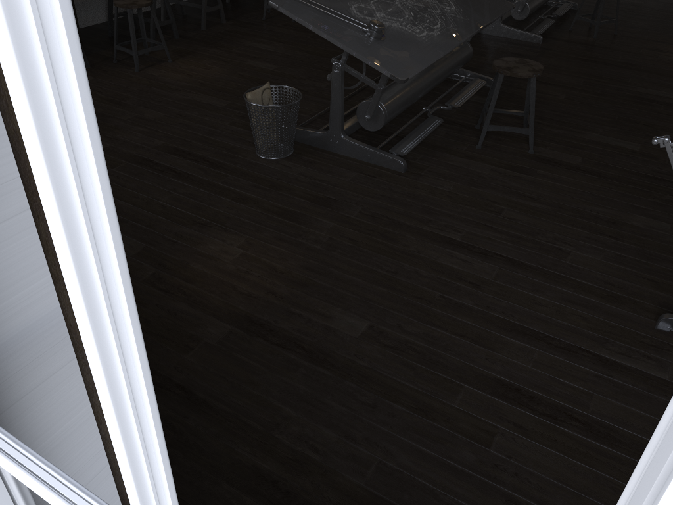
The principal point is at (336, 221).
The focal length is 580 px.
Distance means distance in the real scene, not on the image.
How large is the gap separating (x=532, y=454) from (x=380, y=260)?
1123 mm

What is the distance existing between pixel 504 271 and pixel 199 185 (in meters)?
1.73

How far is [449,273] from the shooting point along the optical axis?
8.90 feet

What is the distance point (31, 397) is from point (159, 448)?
19.5 inches

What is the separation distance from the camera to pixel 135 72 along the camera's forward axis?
4838mm

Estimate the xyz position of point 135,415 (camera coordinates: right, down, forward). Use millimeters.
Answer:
(-124, 120, 361)

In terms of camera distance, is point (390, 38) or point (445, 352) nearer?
point (445, 352)

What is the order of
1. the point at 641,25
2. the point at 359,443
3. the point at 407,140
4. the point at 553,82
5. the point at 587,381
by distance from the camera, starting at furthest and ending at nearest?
the point at 641,25
the point at 553,82
the point at 407,140
the point at 587,381
the point at 359,443

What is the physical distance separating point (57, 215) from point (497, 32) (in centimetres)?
635

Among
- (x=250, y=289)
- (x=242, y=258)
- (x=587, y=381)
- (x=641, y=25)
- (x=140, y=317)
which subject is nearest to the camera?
(x=587, y=381)

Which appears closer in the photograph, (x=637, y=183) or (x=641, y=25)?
(x=637, y=183)

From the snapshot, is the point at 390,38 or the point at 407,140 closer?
the point at 390,38

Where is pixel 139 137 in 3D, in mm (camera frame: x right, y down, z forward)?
(-1291, -553, 3816)

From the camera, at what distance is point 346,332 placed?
2.37m

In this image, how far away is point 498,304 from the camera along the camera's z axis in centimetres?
254

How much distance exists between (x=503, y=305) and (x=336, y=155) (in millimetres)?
1566

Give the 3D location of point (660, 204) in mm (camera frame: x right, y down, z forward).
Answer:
(1832, -97, 3287)

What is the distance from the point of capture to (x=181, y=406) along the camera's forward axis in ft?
6.69

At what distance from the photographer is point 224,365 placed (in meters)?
2.20

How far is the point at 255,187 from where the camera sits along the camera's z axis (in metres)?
3.32

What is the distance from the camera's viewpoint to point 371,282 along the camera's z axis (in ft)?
8.67

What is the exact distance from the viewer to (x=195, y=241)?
9.41ft

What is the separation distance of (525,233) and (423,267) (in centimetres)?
65
